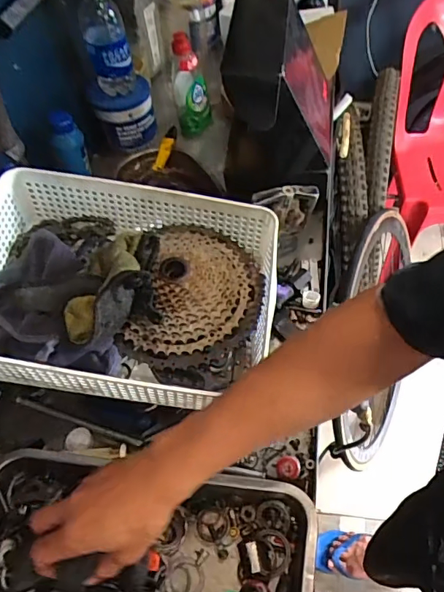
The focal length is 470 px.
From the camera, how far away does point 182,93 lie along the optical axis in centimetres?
86.4

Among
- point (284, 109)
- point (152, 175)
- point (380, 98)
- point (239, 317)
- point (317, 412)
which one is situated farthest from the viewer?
point (380, 98)

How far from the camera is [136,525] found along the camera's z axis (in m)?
0.384

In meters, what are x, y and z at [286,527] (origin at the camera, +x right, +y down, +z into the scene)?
(0.065, 0.235, 0.456)

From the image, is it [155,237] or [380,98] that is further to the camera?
[380,98]

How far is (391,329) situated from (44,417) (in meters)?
0.433

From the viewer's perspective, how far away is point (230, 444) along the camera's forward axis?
0.378 m

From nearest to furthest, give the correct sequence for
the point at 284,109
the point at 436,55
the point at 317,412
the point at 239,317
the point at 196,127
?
the point at 317,412
the point at 239,317
the point at 284,109
the point at 196,127
the point at 436,55

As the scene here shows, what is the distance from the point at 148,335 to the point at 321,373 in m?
0.223

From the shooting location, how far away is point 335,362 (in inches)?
14.06

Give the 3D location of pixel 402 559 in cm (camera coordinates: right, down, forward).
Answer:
(28.4, 41.6, 69.3)

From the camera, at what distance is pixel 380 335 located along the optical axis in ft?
1.157

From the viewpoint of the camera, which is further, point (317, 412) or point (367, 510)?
point (367, 510)

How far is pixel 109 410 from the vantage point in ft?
1.812

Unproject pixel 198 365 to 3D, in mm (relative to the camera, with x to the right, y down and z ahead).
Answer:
(-24, 76, 506)

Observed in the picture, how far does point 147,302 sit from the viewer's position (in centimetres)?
51.4

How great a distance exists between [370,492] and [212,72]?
1129 millimetres

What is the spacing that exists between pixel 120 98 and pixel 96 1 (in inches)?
5.79

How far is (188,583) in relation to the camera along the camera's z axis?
1.490ft

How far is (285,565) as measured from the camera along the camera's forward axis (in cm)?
44.2

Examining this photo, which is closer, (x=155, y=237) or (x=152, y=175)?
(x=155, y=237)

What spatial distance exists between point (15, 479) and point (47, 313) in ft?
0.593

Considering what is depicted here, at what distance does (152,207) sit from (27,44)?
0.909 ft
